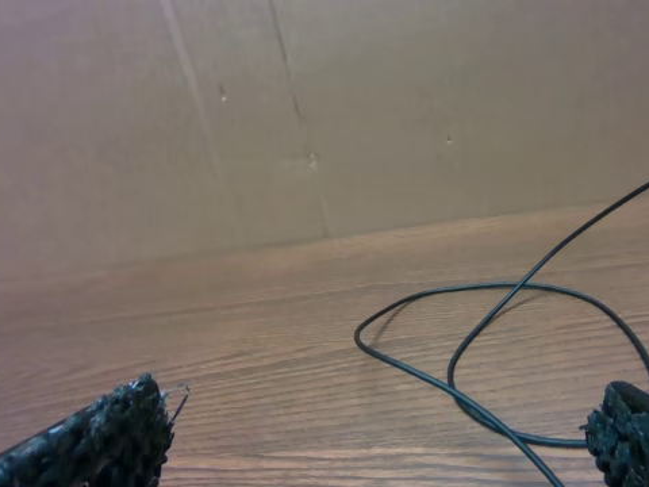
The charger at pixel (515, 286) is positioned to the gripper's right.
